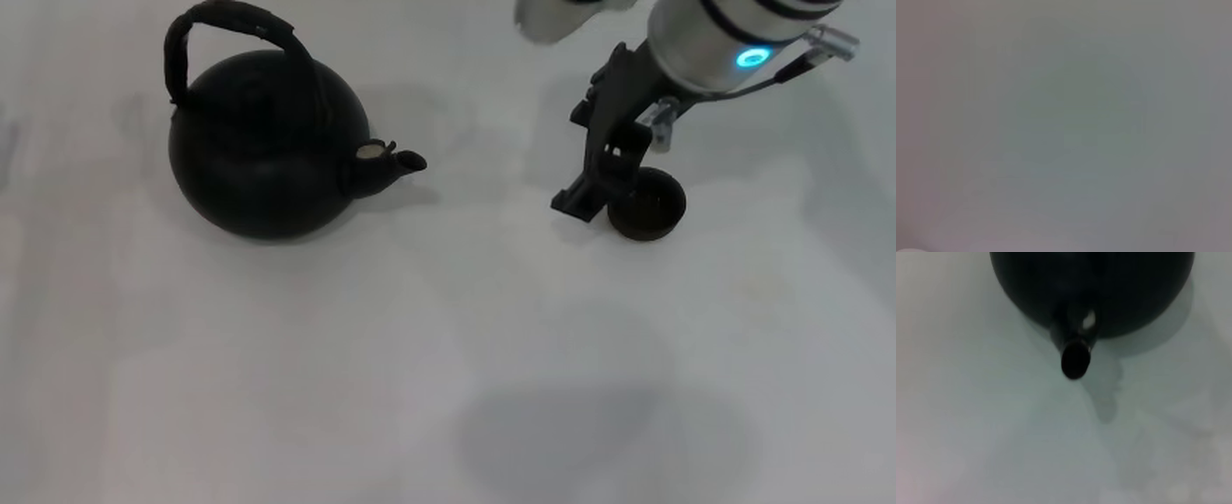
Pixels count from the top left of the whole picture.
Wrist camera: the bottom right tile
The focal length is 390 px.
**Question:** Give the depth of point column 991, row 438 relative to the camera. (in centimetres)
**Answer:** 25 cm

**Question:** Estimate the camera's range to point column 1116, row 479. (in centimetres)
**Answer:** 25 cm

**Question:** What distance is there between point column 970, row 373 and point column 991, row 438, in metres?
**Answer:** 0.05 m

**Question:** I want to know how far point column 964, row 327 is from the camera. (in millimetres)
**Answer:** 275 mm

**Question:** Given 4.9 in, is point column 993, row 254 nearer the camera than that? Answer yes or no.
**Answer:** no

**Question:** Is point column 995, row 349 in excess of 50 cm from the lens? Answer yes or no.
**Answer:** no

